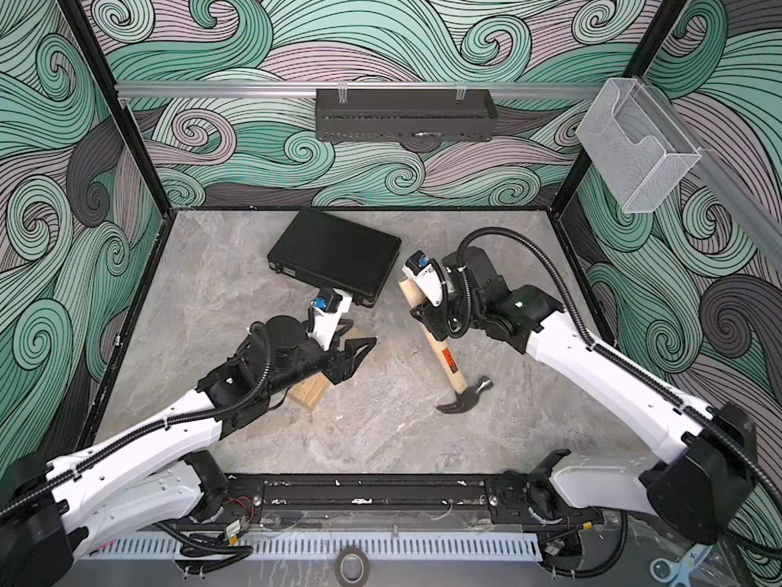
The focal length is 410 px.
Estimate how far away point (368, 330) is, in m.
0.978
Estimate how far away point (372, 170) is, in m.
1.186
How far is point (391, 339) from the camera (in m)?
0.963
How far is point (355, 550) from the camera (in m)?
0.704
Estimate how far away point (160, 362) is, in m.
0.929
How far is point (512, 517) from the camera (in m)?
0.735
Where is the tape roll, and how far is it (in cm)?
(351, 561), 68.8 cm
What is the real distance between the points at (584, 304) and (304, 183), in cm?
80.8
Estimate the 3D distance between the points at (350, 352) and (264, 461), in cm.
33.9
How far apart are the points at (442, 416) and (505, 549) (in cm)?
23.3
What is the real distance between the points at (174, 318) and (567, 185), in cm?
113.5
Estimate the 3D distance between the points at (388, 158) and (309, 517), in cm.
84.4
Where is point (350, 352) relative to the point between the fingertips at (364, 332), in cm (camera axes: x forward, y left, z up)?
-8.2, 2.7, -1.4
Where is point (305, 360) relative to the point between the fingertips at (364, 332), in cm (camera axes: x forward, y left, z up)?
-10.1, 9.6, -2.1
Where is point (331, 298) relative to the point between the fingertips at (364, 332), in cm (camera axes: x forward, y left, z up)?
-10.9, 5.6, 7.4
